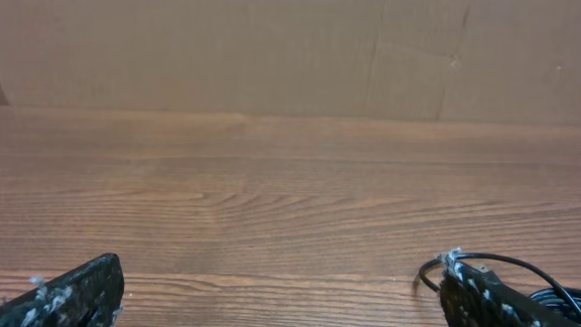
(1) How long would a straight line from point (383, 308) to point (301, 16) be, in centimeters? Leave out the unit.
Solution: 45.4
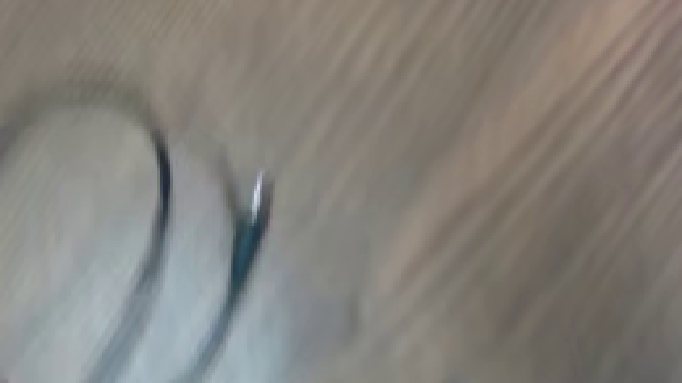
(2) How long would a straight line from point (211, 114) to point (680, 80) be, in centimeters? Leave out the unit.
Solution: 20.4
